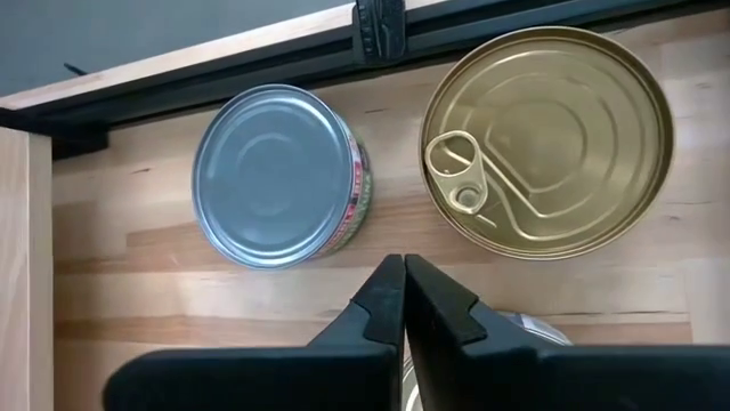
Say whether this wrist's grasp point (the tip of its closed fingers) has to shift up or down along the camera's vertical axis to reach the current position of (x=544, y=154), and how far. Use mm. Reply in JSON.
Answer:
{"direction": "up", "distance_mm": 38}

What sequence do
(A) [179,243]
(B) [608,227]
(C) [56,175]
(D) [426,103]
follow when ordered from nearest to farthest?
(B) [608,227], (D) [426,103], (A) [179,243], (C) [56,175]

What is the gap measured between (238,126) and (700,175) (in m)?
0.201

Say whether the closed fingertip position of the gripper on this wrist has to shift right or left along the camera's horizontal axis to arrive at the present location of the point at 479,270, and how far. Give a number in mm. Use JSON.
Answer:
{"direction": "right", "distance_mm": 40}

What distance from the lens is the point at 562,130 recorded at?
0.138 meters

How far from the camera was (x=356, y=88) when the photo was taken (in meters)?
0.198

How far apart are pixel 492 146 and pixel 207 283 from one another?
0.180 metres

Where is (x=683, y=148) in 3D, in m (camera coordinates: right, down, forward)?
(0.128, -0.023, 0.150)

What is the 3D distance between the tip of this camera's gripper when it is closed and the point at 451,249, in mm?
74

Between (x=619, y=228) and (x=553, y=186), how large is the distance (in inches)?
1.02

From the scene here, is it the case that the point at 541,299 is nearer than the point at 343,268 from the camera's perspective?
Yes

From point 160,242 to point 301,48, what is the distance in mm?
150

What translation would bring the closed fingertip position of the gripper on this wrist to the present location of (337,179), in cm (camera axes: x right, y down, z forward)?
(-2.6, -3.0, 5.4)

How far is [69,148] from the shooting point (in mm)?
255

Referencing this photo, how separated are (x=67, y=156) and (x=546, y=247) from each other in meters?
0.318

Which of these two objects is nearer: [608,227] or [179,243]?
[608,227]

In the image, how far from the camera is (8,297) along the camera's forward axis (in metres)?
0.207

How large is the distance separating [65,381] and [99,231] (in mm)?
108

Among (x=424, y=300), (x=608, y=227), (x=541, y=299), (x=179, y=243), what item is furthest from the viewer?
(x=179, y=243)

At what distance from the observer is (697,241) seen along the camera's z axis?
0.147 m

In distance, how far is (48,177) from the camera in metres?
0.220

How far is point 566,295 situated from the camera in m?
0.161

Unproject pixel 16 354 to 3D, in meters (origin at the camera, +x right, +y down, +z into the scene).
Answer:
(-0.195, 0.081, 0.202)

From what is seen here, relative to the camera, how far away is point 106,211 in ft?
0.824

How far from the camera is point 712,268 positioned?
145 millimetres

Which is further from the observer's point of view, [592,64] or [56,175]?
[56,175]

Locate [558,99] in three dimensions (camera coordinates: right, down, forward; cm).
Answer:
(7.1, -4.0, 14.0)
